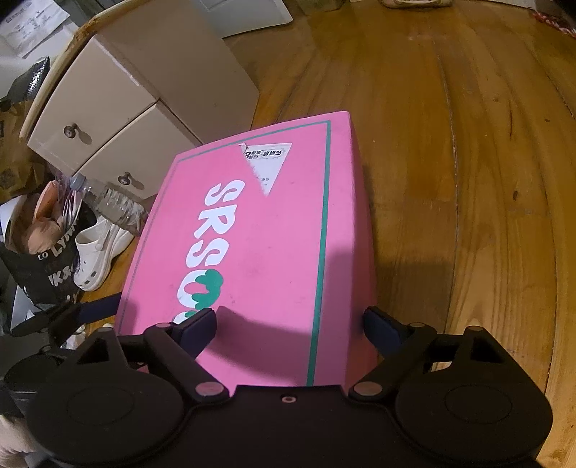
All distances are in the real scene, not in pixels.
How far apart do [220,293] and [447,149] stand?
0.35m

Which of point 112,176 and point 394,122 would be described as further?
point 112,176

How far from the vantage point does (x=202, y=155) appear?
234 millimetres

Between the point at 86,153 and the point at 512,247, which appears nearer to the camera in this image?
the point at 512,247

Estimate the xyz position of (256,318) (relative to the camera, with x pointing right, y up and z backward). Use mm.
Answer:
(-16, -36, -138)

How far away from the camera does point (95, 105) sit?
0.28 meters

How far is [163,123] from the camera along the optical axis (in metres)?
0.33

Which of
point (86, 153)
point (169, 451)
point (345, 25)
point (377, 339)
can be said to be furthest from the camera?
point (345, 25)

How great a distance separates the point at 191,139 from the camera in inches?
14.36

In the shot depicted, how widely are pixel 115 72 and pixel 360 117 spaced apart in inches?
15.32

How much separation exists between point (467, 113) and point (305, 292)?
409mm

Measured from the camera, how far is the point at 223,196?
0.19 meters

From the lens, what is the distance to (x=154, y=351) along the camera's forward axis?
7.2 centimetres

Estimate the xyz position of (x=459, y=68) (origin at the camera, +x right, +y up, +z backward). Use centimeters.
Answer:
(34.5, 36.5, -35.9)

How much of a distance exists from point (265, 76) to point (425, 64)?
1.457 feet

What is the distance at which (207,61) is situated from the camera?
404 millimetres

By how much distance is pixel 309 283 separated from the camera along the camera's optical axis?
136mm

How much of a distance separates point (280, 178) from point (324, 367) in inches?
4.90

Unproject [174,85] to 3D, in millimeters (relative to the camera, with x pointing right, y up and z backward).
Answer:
(-172, 252, -325)

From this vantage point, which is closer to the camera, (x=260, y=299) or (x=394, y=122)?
(x=260, y=299)

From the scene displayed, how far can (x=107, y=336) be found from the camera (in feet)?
0.25

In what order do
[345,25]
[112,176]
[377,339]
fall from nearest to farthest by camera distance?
[377,339] → [112,176] → [345,25]

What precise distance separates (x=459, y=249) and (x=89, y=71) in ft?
1.69
